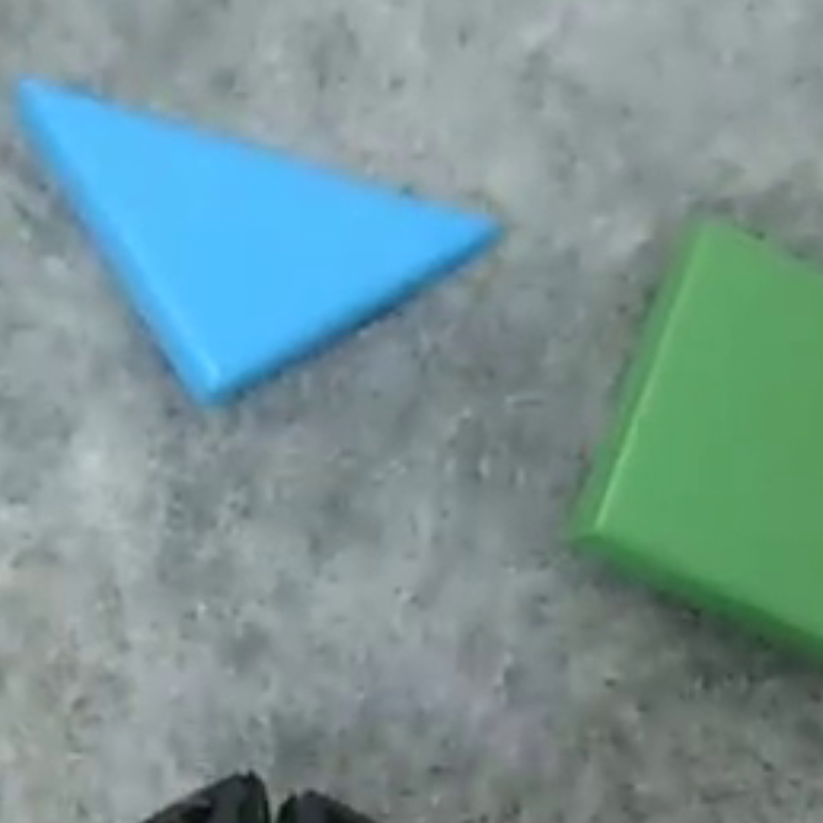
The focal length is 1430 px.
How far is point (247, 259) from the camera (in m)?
0.137
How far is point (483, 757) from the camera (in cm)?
14.5
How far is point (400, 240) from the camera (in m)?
0.141
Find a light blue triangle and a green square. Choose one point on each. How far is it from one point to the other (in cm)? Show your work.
Light blue triangle: pixel (240, 256), depth: about 13.7 cm
Green square: pixel (783, 448), depth: about 14.4 cm
Offset in the image plane: about 5.6 cm
Depth offset = 14.4 - 13.7 = 0.7 cm
Distance = sqrt(offset in the image plane^2 + depth offset^2) = sqrt(5.6^2 + 0.7^2) = 5.6 cm
